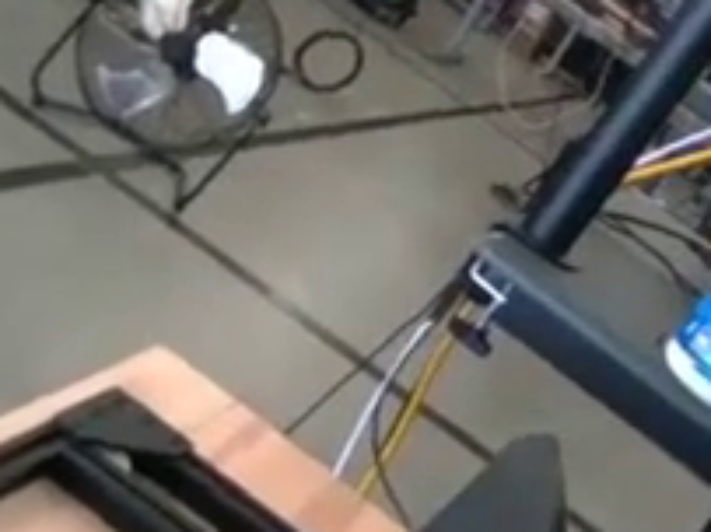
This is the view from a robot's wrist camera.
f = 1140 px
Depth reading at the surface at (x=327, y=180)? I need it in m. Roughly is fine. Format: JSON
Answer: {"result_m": 3.9}
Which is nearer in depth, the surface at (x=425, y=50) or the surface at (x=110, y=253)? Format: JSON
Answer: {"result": "surface at (x=110, y=253)"}
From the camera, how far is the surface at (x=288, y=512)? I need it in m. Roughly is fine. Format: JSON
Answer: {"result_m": 0.7}
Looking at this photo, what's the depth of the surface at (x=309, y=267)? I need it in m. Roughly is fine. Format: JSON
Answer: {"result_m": 3.2}
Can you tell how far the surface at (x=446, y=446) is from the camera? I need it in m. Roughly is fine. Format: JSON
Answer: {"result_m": 2.7}
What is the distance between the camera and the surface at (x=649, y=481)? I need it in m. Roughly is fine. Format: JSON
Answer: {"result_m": 3.1}
